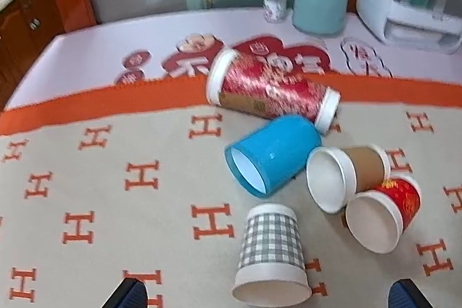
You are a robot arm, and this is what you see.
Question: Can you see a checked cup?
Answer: yep

